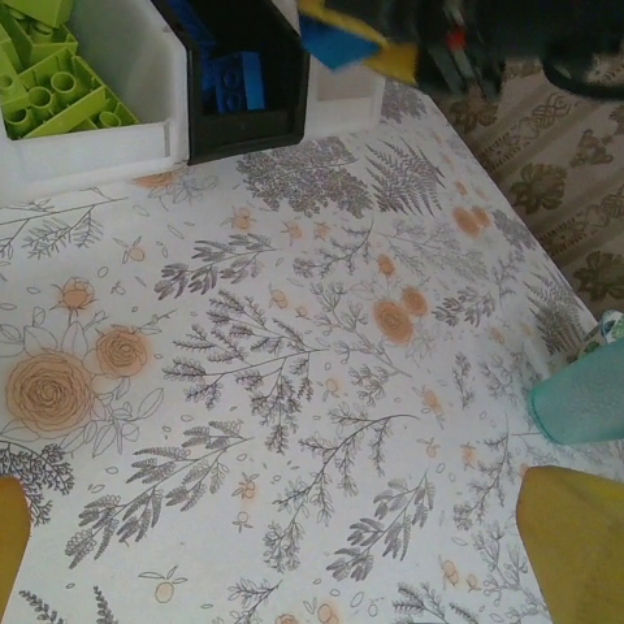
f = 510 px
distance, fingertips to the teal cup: 0.391 m.
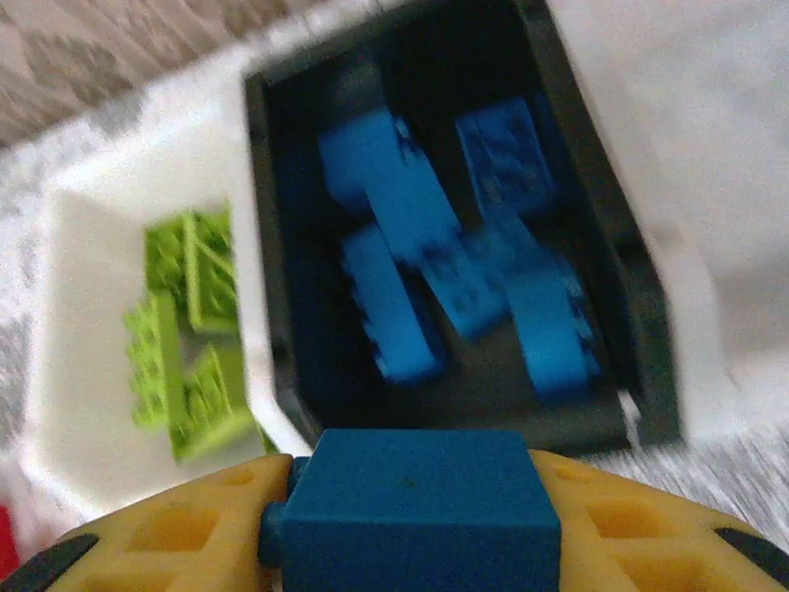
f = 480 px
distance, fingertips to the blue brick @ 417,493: 0.029 m.
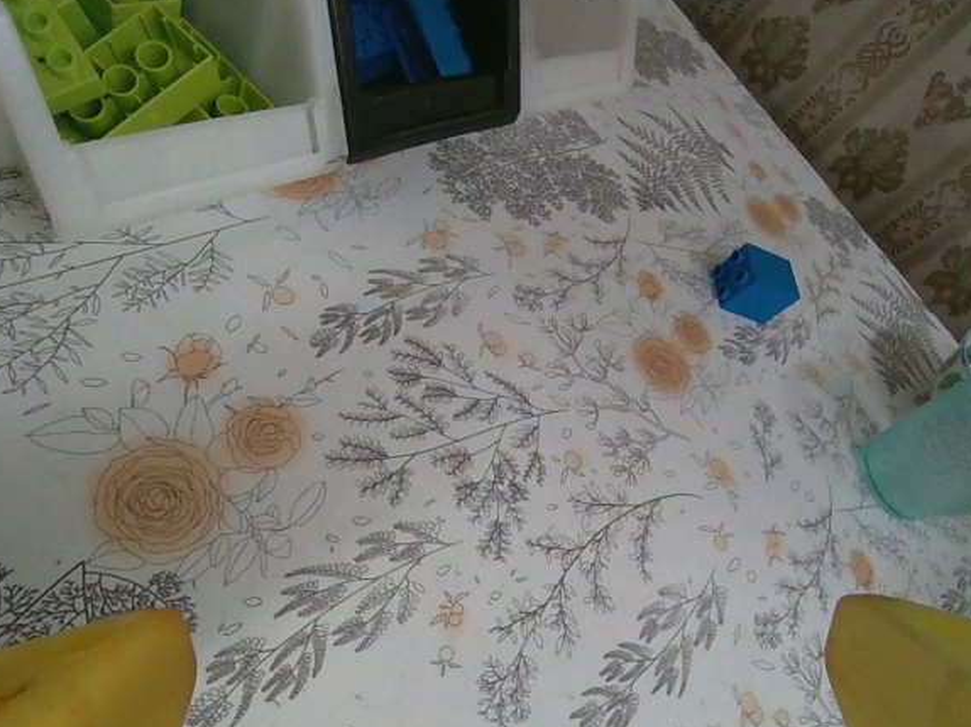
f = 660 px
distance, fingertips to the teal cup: 0.363 m.
